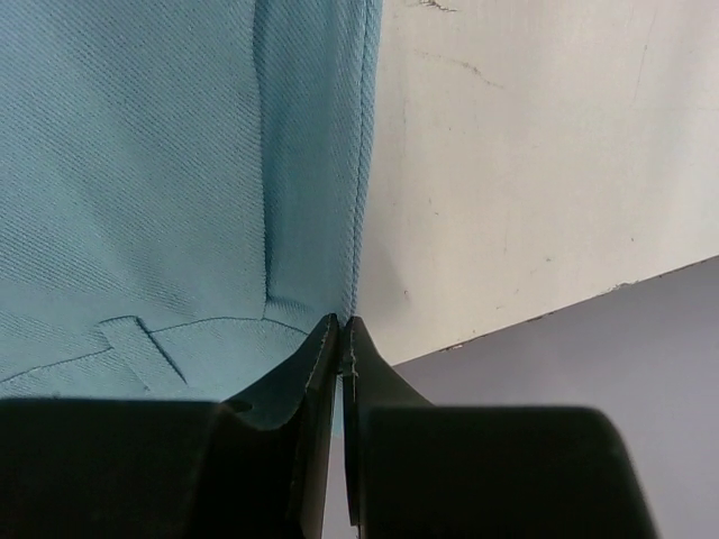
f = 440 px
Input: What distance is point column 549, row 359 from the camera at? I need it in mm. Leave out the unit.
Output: 261
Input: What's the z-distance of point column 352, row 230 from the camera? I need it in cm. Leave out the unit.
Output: 14.0
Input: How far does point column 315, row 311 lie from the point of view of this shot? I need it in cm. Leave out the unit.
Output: 16.3
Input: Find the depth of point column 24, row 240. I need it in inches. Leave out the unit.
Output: 5.5
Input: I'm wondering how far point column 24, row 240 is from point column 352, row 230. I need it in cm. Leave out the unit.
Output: 10.6
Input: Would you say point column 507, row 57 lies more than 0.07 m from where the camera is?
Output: Yes
